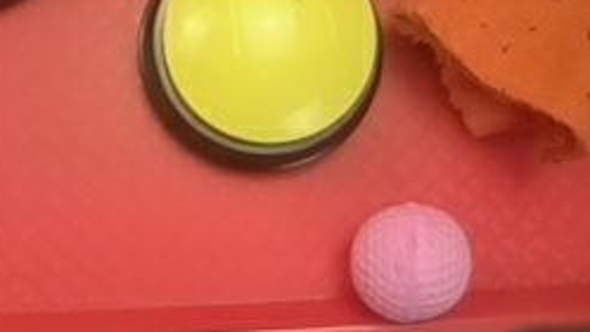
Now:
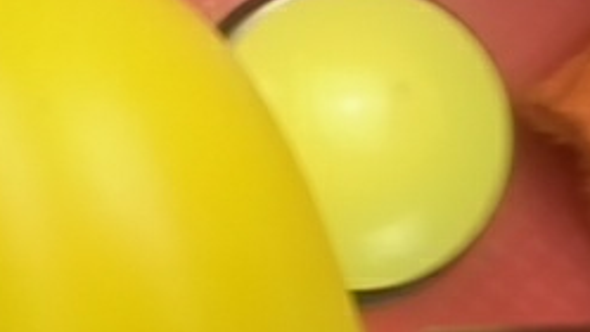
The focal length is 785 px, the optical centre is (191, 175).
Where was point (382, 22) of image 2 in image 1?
out of view
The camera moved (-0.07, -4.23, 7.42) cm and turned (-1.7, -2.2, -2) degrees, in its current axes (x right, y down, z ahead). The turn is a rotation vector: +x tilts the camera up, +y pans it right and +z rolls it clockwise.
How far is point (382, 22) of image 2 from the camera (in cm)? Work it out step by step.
Match in image 1: out of view, so can't triangulate
Estimated depth: about 18.0 cm
